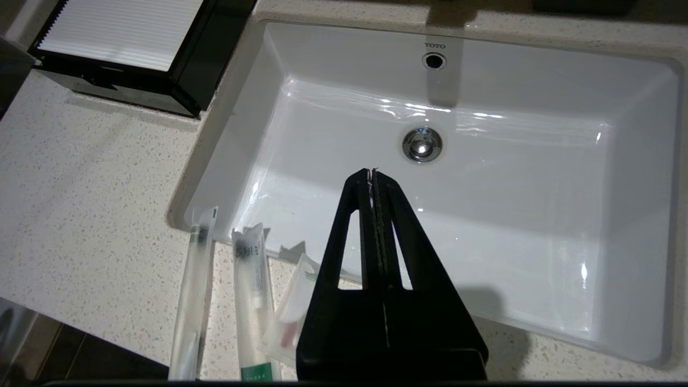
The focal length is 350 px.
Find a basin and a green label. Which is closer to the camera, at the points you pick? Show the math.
Basin: at (540, 196), depth ≈ 46.0 cm
Green label: at (256, 371), depth ≈ 31.1 cm
Compare the depths: 31.1 < 46.0
Closer: green label
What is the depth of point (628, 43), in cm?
36.7
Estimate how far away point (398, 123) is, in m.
0.543
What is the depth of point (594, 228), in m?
0.428
